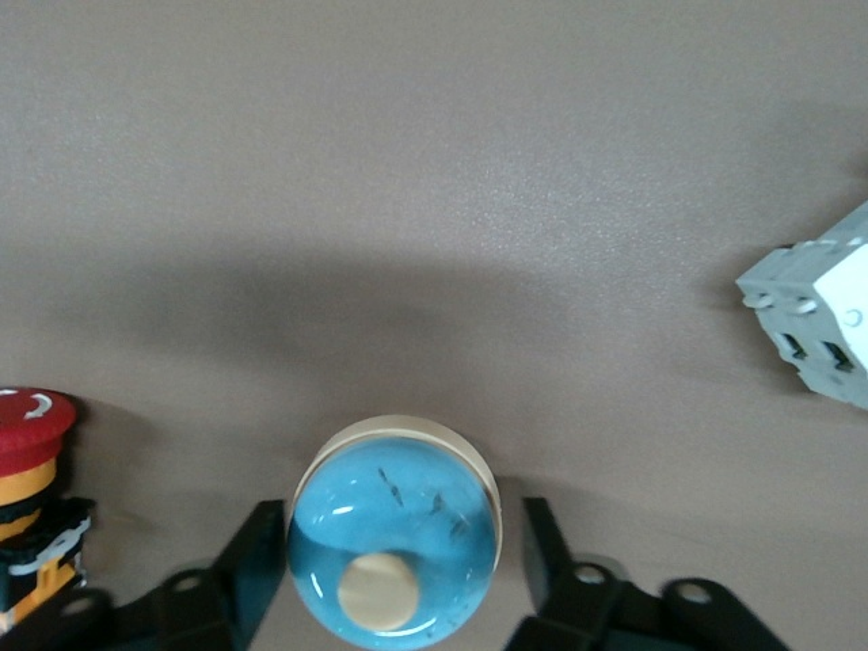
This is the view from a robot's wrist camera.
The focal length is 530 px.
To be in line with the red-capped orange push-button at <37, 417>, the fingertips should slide 10.4 cm to the left.
